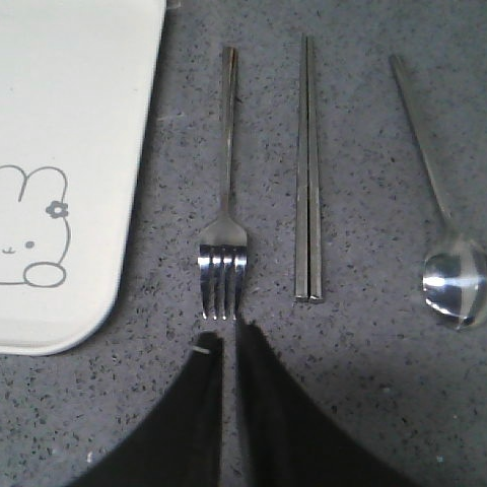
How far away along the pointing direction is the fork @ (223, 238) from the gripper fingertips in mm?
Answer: 137
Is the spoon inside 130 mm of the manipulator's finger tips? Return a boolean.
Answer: false
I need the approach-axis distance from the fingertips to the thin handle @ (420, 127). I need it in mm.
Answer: 204
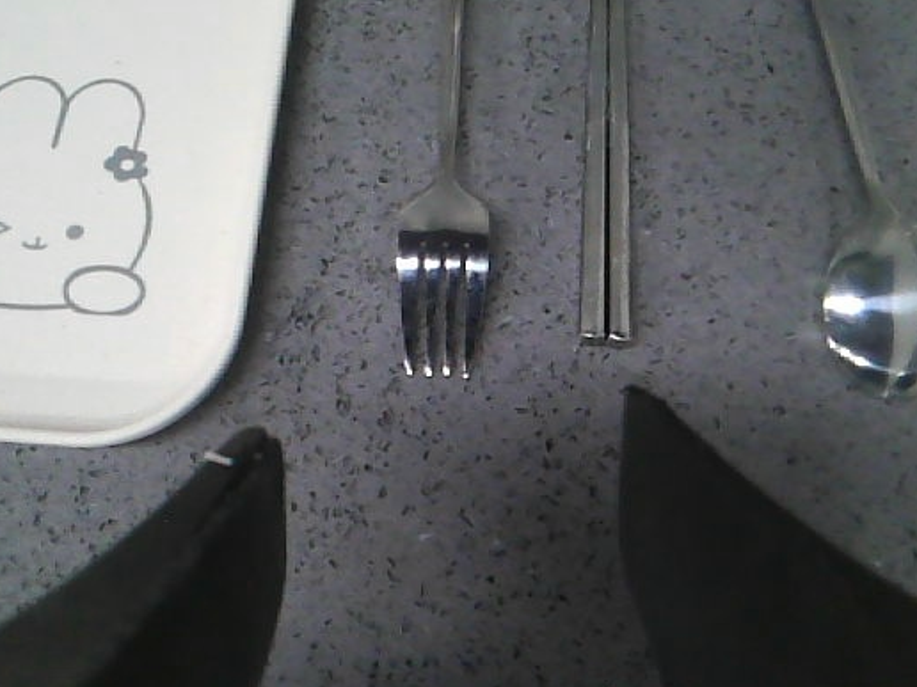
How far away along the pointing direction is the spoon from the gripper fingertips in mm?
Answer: 118
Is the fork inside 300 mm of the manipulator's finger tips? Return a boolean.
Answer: true
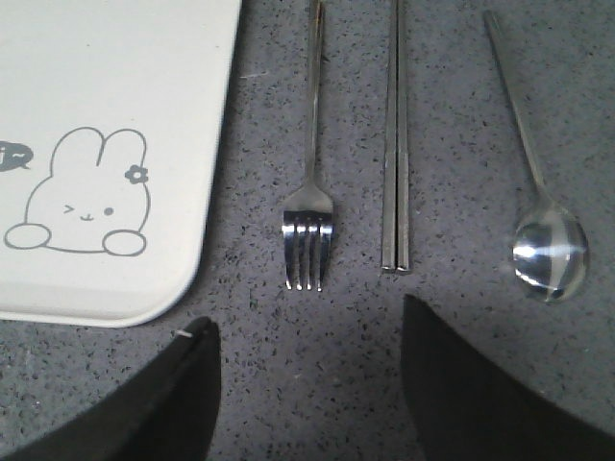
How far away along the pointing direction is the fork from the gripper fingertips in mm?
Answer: 119
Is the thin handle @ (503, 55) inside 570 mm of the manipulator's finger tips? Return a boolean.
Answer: true
